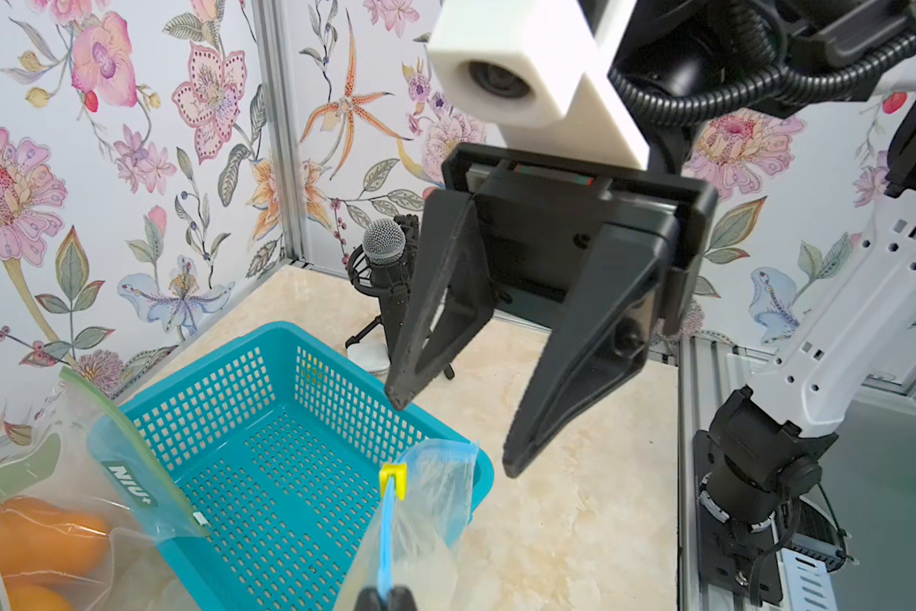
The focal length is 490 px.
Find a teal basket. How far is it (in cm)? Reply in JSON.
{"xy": [270, 426], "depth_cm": 63.3}
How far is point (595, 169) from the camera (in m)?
0.169
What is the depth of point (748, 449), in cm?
46.3
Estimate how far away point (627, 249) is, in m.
0.150
